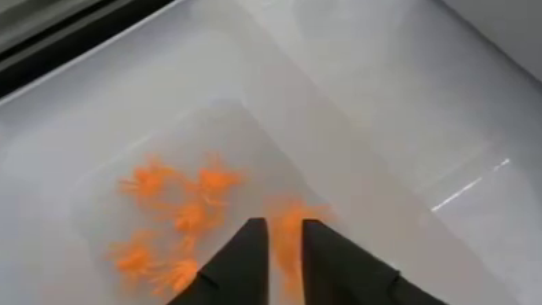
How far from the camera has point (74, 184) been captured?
229 millimetres

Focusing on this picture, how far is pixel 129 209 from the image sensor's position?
0.222m

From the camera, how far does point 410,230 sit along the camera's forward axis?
0.214 meters

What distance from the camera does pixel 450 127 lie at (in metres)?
0.237

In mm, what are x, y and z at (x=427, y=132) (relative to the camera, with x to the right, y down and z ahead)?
(80, -10, 236)

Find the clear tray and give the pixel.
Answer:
(212,157)

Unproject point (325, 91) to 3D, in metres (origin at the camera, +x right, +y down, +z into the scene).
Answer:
(0.030, -0.034, 0.249)

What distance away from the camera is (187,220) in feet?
0.716

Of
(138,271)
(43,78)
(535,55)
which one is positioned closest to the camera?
(138,271)

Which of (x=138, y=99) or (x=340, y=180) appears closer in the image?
(x=340, y=180)

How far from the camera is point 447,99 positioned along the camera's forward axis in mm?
244

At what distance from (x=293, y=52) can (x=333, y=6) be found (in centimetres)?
4.2

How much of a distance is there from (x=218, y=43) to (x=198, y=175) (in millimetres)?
86

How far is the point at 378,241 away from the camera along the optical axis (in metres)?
0.212

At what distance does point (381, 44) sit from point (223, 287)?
220mm

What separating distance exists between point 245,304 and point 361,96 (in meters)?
0.196

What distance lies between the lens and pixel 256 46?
0.867 ft

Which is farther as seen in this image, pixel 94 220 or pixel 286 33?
pixel 286 33
